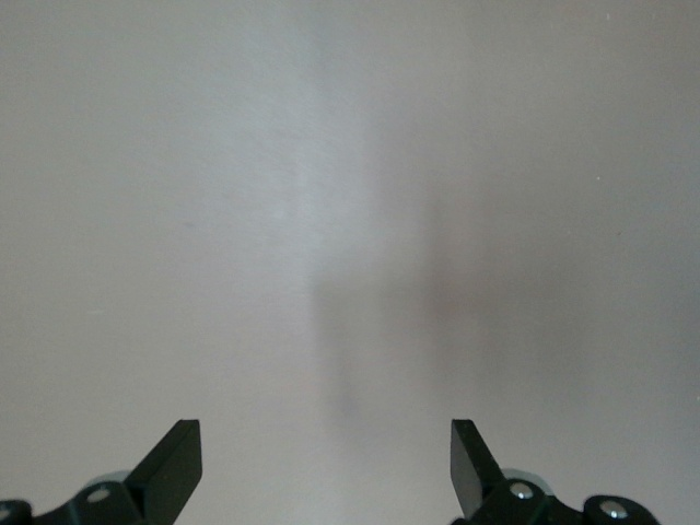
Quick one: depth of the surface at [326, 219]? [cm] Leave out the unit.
29.4
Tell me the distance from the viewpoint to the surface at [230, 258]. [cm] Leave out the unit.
30.1
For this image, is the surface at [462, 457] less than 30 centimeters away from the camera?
Yes
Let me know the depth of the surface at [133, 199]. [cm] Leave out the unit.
29.9
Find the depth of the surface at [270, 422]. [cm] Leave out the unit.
31.4
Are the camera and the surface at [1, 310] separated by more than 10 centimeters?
Yes
